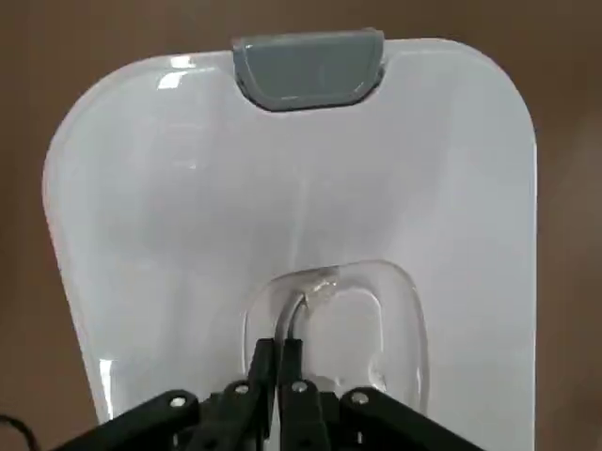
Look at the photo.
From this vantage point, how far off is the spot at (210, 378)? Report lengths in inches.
6.9
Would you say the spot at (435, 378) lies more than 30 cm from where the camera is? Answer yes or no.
no
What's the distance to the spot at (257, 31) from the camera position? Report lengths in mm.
298
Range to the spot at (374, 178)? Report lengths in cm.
17.3
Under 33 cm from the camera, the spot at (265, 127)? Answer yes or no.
yes
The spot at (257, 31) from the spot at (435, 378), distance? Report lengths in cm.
28.5
